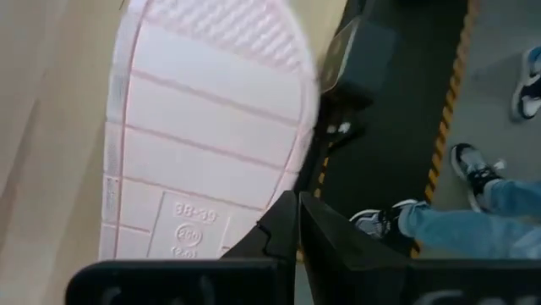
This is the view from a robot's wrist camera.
Q: distance from camera to the surface at (470,148)? Round it.
A: 1.08m
Q: Say how far the surface at (164,222) is from the surface at (408,74). Round it.
A: 1.14m
Q: Of the two, the surface at (221,106) and the surface at (512,89), which is closest to the camera?
A: The surface at (221,106)
Q: For this image, determine the depth of the surface at (366,164). Round it.
A: 1.04m
Q: How far does the surface at (408,74) lie from the point of view of this shot? Round it.
A: 1.06m
Q: Tell me the distance between the surface at (221,106) and the surface at (366,164). Round it.
A: 0.99m
